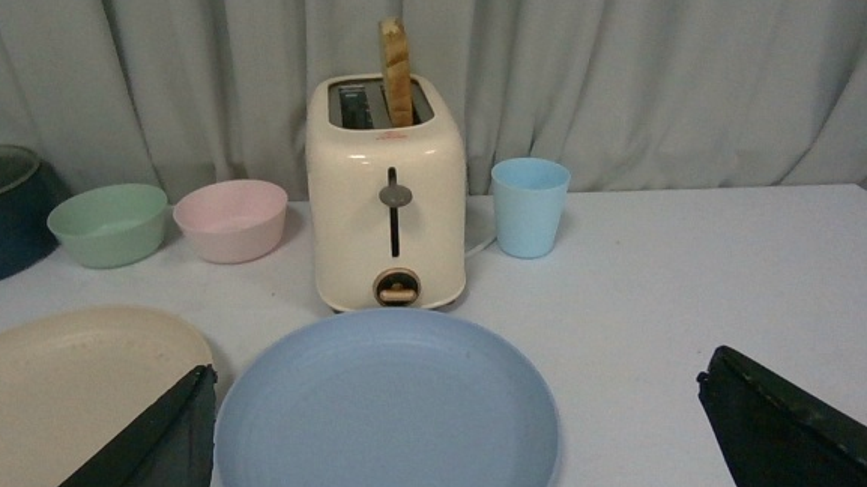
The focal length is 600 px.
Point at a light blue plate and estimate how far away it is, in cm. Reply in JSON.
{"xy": [388, 441], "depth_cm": 40.5}
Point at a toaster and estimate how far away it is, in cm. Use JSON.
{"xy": [388, 185], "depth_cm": 45.4}
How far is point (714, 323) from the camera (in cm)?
51.4
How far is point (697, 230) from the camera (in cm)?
64.7
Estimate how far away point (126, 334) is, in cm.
50.3
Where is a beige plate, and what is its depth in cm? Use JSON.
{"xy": [14, 414], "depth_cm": 43.2}
